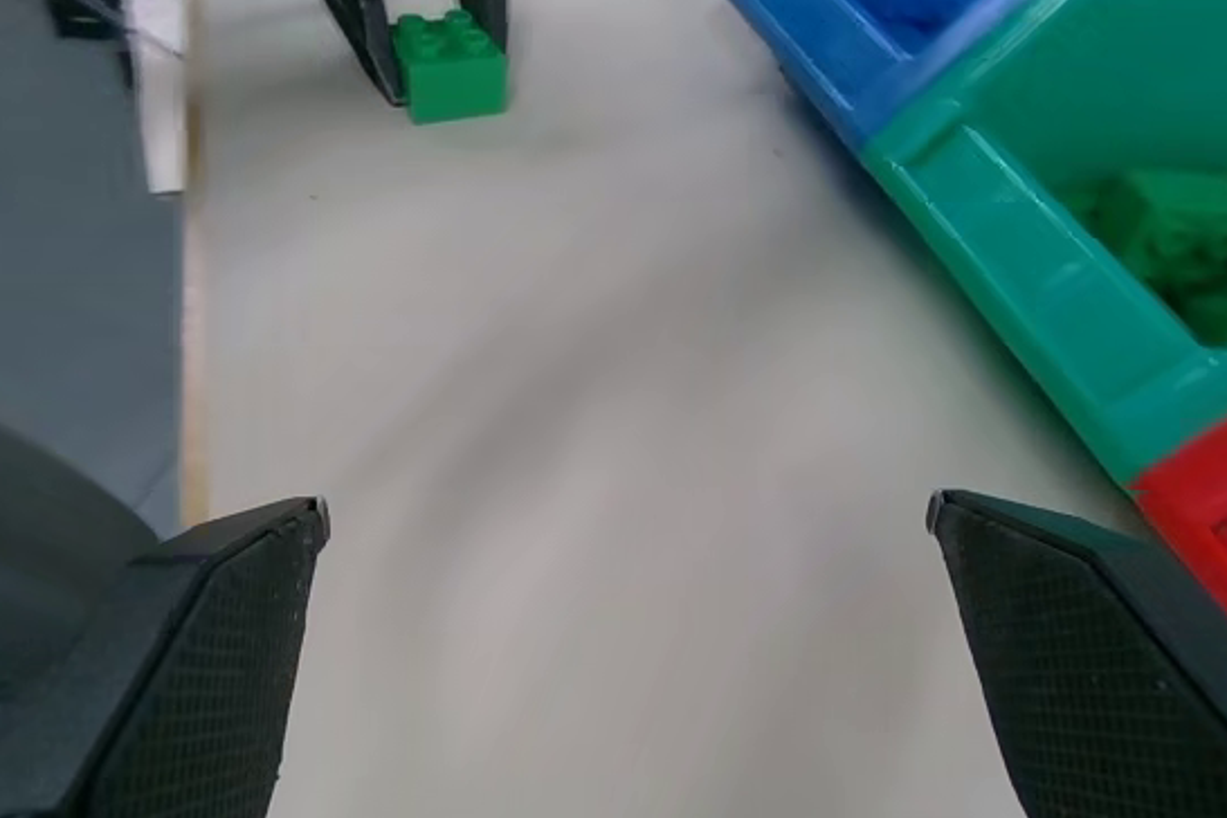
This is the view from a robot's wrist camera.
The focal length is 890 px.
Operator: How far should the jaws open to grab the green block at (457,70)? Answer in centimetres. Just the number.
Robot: 3.4
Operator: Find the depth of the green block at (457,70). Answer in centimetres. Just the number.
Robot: 28.7
